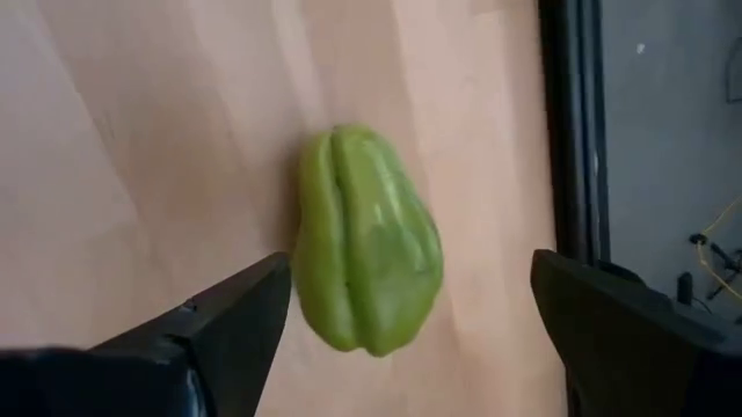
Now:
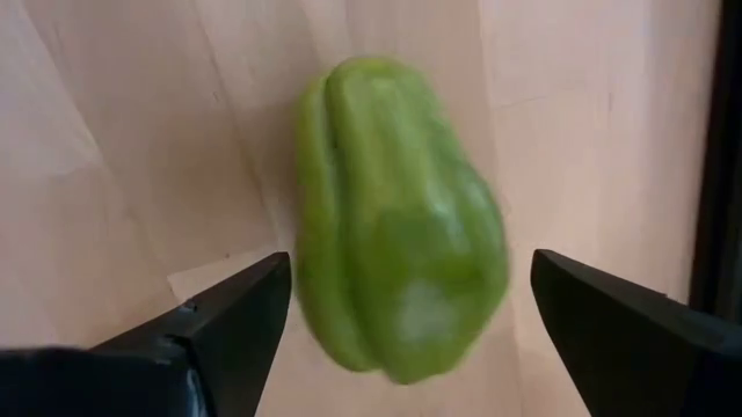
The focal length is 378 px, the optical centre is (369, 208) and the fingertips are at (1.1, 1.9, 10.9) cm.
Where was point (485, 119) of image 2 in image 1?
[417, 162]
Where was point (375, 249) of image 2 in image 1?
[367, 252]
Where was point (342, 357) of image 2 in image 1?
[336, 339]
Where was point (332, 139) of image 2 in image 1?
[337, 181]
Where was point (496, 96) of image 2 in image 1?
[424, 146]
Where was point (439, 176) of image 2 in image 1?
[403, 203]
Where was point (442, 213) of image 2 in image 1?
[407, 227]
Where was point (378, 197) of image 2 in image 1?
[369, 217]
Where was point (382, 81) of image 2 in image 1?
[368, 142]
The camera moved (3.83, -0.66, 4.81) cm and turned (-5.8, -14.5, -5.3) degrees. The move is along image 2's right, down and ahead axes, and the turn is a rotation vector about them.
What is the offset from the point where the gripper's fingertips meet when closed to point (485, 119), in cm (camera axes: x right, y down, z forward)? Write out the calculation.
Same point in image 1: (417, 162)
Lens distortion: small
With the camera's turn undone = (417, 162) rotated by (5.8, 14.5, 5.3) degrees = (528, 128)
Parallax in x = 528 − 485 = 43 px
Pixels from centre = 528 − 369 = 159 px
Depth = (focal length × move right − pixels from centre × move ahead) / parallax = (378 × 3.83 − 159 × 4.81) / 43 = (1447.74 − 764.79) / 43 = 682.95 / 43 = 15.9 cm
Right of the camera = (x − centre x) × depth / focal length = (485 − 369) × 15.9 / 378 = 4.9 cm
Down from the camera = (y − centre y) × depth / focal length = (119 − 208) × 15.9 / 378 = -3.7 cm
Offset = (right, down, depth) − fingertips = (4.9, -3.7, 15.9) − (1.1, 1.9, 10.9) = (3.8, -5.6, 5.0) cm
Would the fingertips close on that exact spot? no
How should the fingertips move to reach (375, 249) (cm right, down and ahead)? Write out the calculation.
Same point in image 1: (367, 252)
Lens distortion: small
With the camera's turn undone = (367, 252) rotated by (5.8, 14.5, 5.3) degrees = (462, 218)
Parallax in x = 462 − 375 = 87 px
Pixels from centre = 462 − 369 = 93 px
Depth = (focal length × move right − pixels from centre × move ahead) / parallax = (378 × 3.83 − 93 × 4.81) / 87 = (1447.74 − 447.33) / 87 = 1000.41 / 87 = 11.5 cm
Right of the camera = (x − centre x) × depth / focal length = (375 − 369) × 11.5 / 378 = 0.2 cm
Down from the camera = (y − centre y) × depth / focal length = (249 − 208) × 11.5 / 378 = 1.2 cm
Offset = (right, down, depth) − fingertips = (0.2, 1.2, 11.5) − (1.1, 1.9, 10.9) = (-0.9, -0.7, 0.6) cm
Would the fingertips close on that exact spot? maybe
